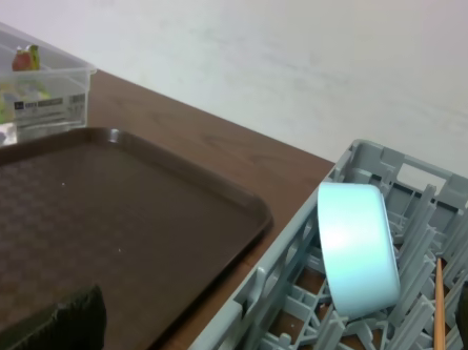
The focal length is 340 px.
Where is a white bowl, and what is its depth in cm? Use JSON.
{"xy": [355, 241], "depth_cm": 24.3}
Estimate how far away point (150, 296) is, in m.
0.285
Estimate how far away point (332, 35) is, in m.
0.548
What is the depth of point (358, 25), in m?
0.529
